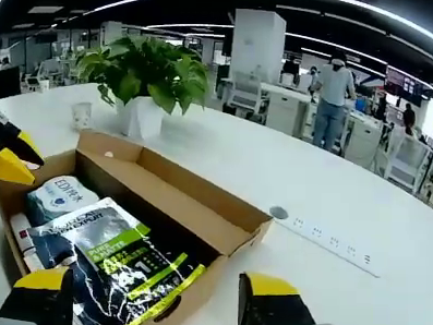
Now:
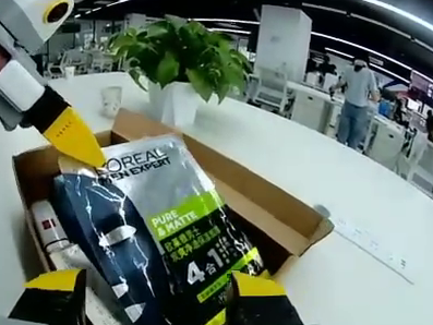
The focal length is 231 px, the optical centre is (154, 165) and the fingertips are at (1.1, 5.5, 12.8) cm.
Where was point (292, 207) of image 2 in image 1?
[243, 211]
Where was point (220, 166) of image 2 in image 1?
[177, 176]
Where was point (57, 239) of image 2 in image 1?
[32, 245]
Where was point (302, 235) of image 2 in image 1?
[250, 235]
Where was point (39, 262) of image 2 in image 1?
[17, 267]
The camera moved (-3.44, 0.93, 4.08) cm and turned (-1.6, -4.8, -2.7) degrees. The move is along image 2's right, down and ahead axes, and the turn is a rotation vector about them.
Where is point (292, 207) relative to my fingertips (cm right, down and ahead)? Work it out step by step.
Same point in image 1: (243, 211)
Lens distortion: too large to triangulate
Depth ≈ 28.2 cm
Right of the camera ≈ 19.6 cm
Down from the camera ≈ 6.0 cm
Offset = (right, down, depth) − fingertips = (19.6, 6.0, 28.2) − (1.1, 5.5, 12.8) = (18.5, 0.5, 15.4) cm
If I closed now, would that point be between the fingertips? no
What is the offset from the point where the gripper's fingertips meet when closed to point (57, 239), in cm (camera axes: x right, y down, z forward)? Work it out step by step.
Same point in image 1: (32, 245)
Lens distortion: too large to triangulate
Depth ≈ 22.1 cm
Right of the camera ≈ -10.4 cm
Down from the camera ≈ 7.8 cm
Offset = (right, down, depth) − fingertips = (-10.4, 7.8, 22.1) − (1.1, 5.5, 12.8) = (-11.5, 2.3, 9.3) cm
If I closed now, would that point be between the fingertips? no
